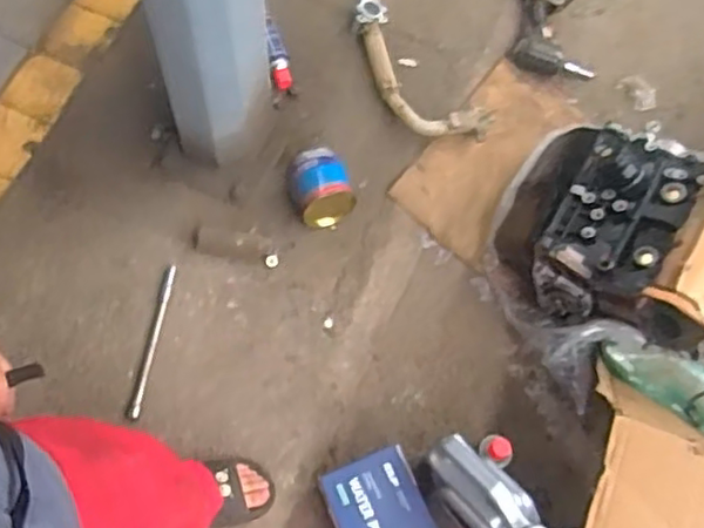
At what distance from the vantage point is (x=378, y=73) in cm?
169.8

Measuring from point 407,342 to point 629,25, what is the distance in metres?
0.971

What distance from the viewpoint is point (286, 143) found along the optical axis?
5.595ft

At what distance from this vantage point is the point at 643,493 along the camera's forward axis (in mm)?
1192

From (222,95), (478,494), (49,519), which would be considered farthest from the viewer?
(222,95)

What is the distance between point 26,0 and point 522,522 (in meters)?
1.616

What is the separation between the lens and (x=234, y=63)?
137.4 centimetres

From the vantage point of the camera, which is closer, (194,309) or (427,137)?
(194,309)

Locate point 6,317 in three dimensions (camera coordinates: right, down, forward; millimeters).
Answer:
(-725, 112, 1612)

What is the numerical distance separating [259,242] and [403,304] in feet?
1.048

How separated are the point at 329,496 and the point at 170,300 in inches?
19.15

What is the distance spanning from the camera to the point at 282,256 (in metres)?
1.575

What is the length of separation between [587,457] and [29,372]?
1135 millimetres

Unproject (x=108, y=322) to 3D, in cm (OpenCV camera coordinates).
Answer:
(-48.5, 11.6, 153.3)

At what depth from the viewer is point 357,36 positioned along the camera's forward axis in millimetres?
1750

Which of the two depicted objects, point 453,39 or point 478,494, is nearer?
point 478,494

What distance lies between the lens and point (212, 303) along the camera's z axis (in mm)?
1533

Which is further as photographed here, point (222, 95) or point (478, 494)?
point (222, 95)

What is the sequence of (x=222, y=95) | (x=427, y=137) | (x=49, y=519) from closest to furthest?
(x=49, y=519), (x=222, y=95), (x=427, y=137)

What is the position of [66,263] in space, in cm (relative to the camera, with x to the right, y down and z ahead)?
(-59.8, -0.1, 161.3)

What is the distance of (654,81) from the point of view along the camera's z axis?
5.951ft

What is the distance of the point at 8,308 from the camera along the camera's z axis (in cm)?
161.6

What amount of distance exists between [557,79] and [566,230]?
0.523m
